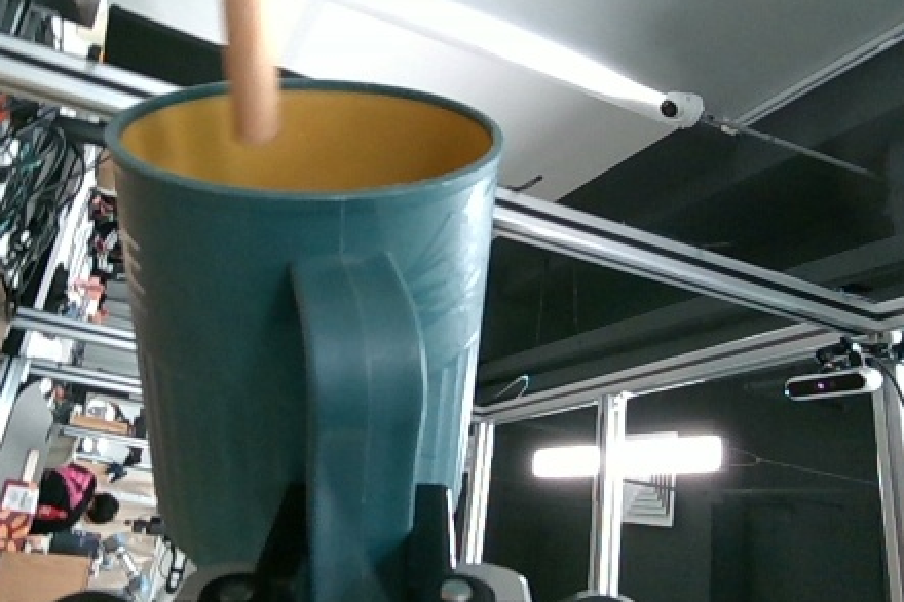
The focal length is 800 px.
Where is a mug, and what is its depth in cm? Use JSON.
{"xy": [307, 270], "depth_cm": 13.1}
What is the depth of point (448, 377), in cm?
15.0
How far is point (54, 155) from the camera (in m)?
1.40
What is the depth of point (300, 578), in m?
0.13
